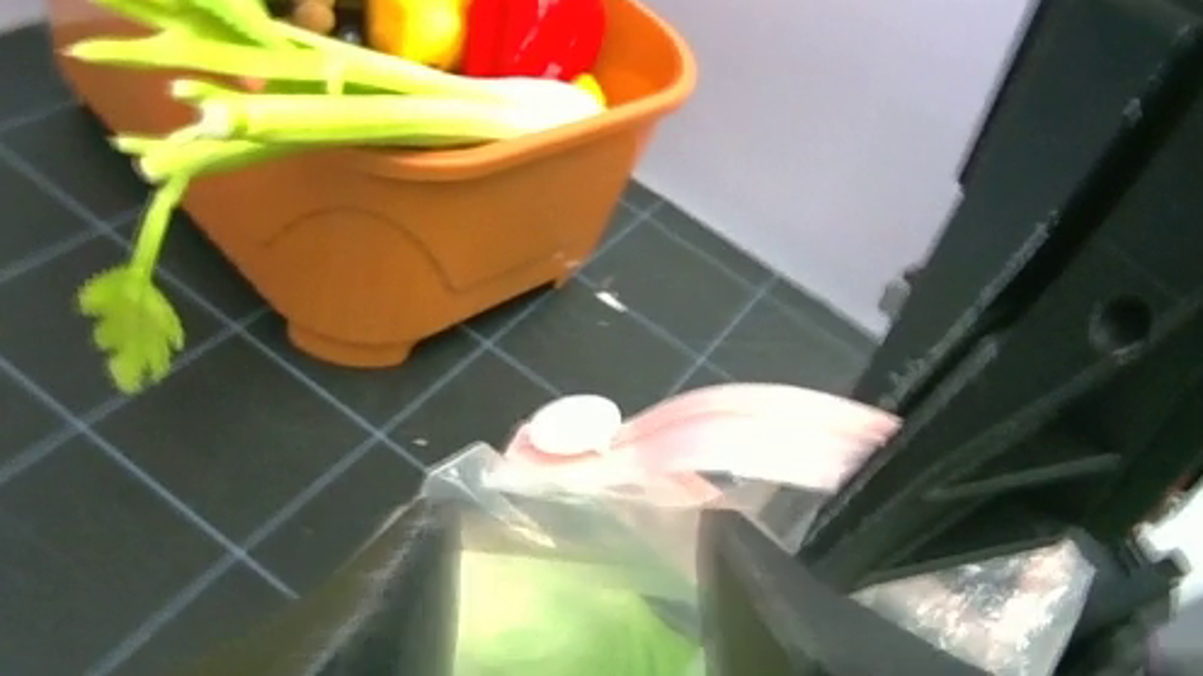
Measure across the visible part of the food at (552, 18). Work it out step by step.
Actual size ≈ 8.1 cm
Opposite edges: (468, 17), (604, 20)
Apparent size = √((604 - 468)² + (20 - 17)²) = 136 px
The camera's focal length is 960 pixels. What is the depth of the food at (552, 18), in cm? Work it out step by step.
Depth = focal length · actual size / apparent size = 960 · 8.1 / 136 = 57.2 cm
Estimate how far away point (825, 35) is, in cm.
66.9
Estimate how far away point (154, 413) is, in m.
0.493
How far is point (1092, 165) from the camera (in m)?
0.153
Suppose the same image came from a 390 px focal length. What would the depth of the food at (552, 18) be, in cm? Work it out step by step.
Depth = focal length · actual size / apparent size = 390 · 8.1 / 136 = 23.2 cm
